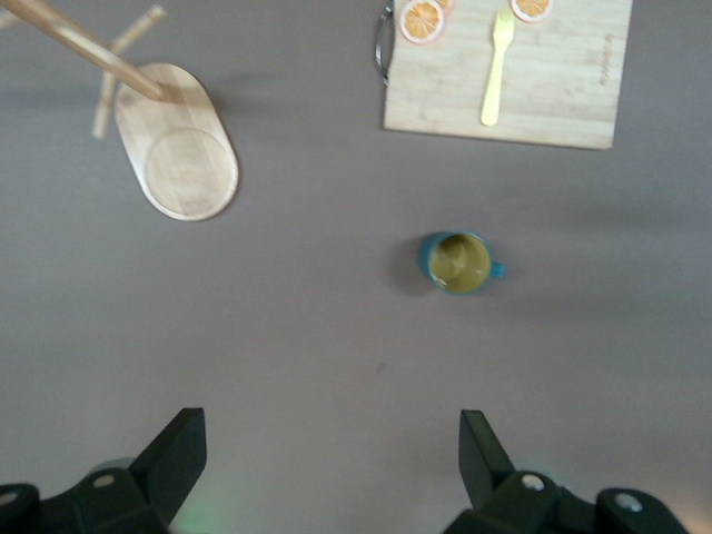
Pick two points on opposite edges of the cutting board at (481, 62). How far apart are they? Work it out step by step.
Real span ~ 32.4 cm
Opposite edges: (393, 55), (620, 75)
Span in pixels = sqrt((620 - 393)**2 + (75 - 55)**2) = 228 px
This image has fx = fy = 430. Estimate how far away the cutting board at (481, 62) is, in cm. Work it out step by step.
Distance from the camera = focal length * real span / span in pixels = 430 * 32.4 / 228 = 61.1 cm
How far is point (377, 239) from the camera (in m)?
0.635
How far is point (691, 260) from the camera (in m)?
0.660
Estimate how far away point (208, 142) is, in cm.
60.0
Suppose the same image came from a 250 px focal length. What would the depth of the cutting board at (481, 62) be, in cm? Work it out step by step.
Distance from the camera = focal length * real span / span in pixels = 250 * 32.4 / 228 = 35.5 cm
